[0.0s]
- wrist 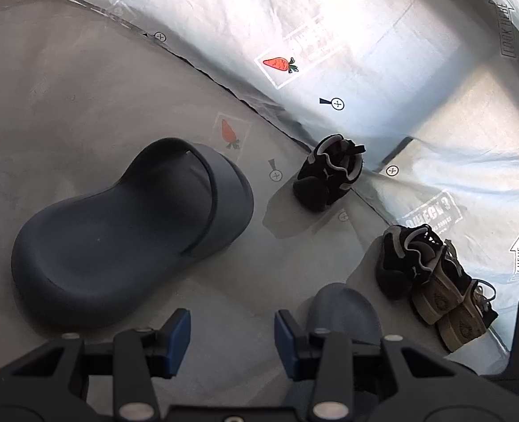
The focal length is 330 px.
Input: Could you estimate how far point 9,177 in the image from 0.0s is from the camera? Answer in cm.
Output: Looks like 22.4 cm.
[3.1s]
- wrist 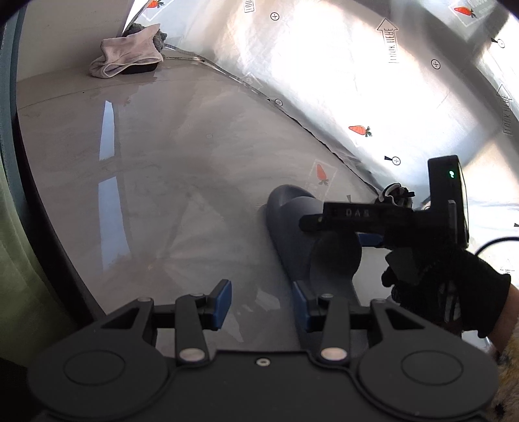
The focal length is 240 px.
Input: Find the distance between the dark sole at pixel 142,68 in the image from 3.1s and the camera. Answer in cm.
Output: Around 43.1 cm.
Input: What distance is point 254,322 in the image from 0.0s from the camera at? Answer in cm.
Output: Around 28.8 cm.
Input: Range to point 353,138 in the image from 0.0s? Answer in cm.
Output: Estimated at 66.4 cm.
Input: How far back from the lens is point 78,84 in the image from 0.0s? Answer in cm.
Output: It's about 36.8 cm away.
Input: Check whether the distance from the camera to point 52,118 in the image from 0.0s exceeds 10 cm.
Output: Yes.
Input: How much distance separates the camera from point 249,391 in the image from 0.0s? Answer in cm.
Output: It's about 23.5 cm away.
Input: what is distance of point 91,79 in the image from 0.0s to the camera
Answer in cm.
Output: 39.3 cm.
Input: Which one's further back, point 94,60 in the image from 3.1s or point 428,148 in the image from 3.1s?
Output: Point 428,148 in the image from 3.1s is deeper.
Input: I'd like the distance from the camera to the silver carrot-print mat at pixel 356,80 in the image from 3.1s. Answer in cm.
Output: 57.1 cm from the camera.
